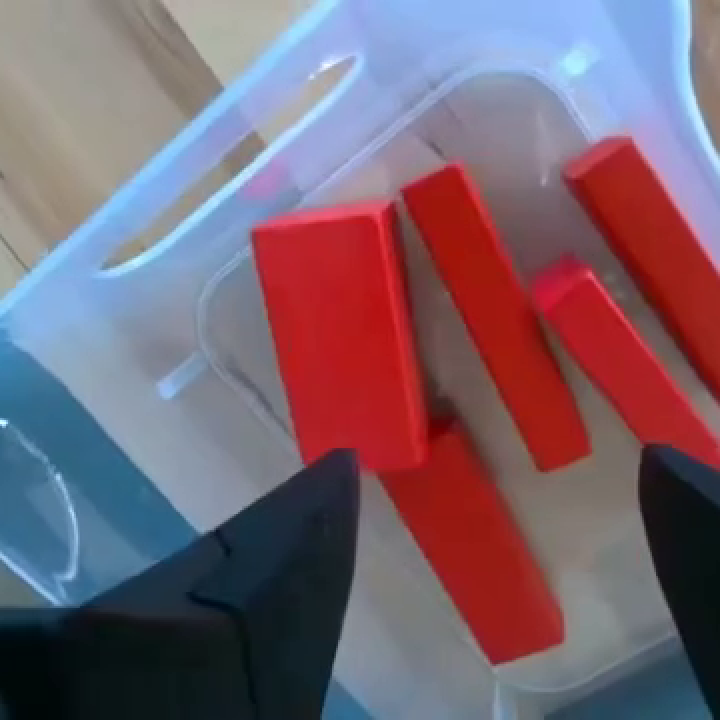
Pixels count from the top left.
Measure how far the red bar-shaped block seen at 613,179 sits above or below the gripper's centerline in the wrist view. Roughly is fine. Write numbers in words. Answer: Up forty-three millimetres.
How much more must the gripper move forward for its fingers to be level with the red bar block seen at 447,499? Roughly is fine. Write numbers in words. Answer: Sixty millimetres.
The gripper needs to line up with the red bar block seen at 447,499; what side-to-side move does that take? Roughly is fine. Write numbers in words. Answer: Left ten millimetres.
My fingers vs the red bar-shaped block seen at 613,179: how far apart, left to right? Roughly is fine. Write numbers in words. Answer: Right twenty-eight millimetres.
The red bar-shaped block seen at 613,179: still ahead of the fingertips after they advance 31 millimetres in the direction they face? Answer: Yes.
